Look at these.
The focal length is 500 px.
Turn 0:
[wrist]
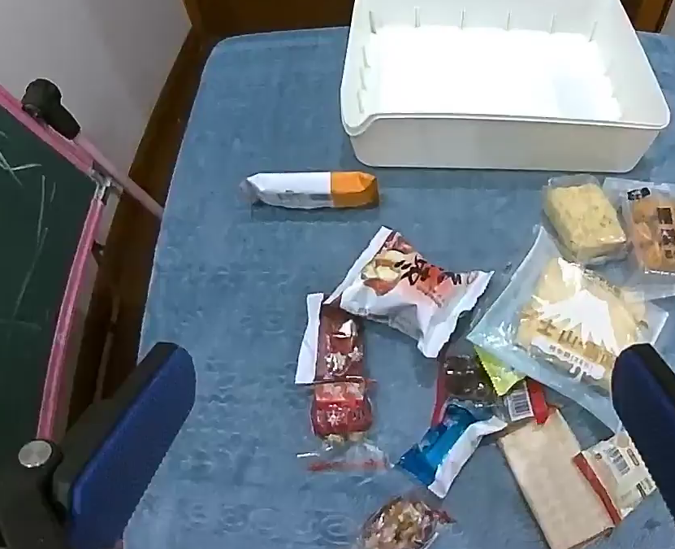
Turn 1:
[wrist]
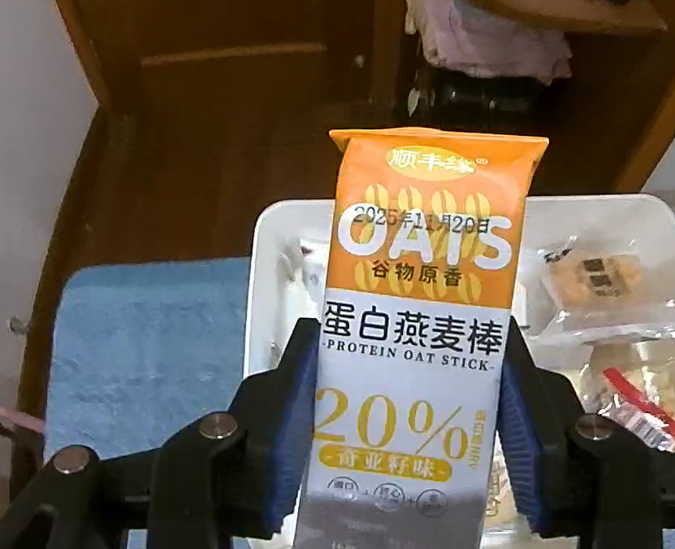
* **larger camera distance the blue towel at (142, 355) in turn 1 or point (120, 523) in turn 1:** blue towel at (142, 355) in turn 1
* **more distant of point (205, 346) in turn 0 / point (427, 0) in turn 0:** point (427, 0) in turn 0
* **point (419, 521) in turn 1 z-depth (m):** 0.10
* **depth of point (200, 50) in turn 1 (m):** 1.24
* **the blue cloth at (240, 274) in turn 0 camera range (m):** 0.48
